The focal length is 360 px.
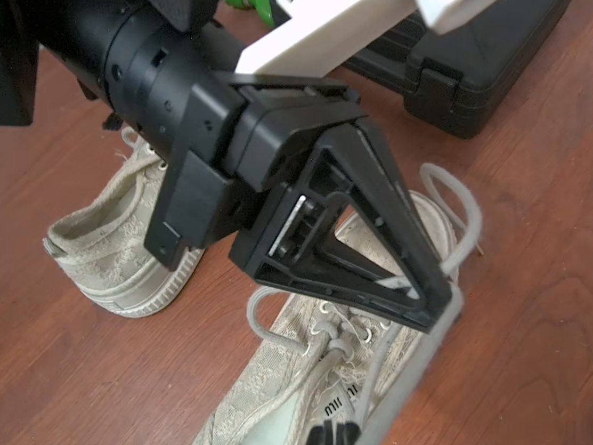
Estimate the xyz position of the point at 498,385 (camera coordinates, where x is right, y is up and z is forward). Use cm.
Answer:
(13.4, -10.0, 21.8)

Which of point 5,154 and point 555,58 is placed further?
point 5,154

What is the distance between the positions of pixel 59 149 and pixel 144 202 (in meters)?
0.207

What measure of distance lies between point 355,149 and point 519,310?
194 mm

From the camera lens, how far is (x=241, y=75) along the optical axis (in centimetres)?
11.2

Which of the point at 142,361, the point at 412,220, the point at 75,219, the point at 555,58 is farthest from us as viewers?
the point at 555,58

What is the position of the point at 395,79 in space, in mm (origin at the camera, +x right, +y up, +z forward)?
(85, 113, 305)

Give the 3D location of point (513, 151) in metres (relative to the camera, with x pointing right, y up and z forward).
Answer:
(0.184, 0.056, 0.287)

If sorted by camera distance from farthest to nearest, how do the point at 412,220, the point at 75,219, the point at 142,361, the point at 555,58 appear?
the point at 555,58
the point at 142,361
the point at 75,219
the point at 412,220

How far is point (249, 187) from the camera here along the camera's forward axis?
120mm

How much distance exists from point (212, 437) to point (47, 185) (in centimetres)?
32.2

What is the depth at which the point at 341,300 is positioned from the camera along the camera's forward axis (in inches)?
5.43

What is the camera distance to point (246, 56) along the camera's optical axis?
4.57 inches

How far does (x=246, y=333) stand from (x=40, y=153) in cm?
31.1

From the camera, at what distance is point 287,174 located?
0.378 feet

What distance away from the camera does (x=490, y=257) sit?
25.4cm

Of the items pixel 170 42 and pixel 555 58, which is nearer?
pixel 170 42

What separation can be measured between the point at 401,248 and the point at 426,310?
0.081 ft

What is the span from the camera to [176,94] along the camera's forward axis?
0.126 metres

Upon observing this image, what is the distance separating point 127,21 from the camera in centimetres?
13.6

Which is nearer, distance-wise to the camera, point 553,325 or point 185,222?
point 185,222

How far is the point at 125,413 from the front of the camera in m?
0.271

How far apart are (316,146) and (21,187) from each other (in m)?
0.406
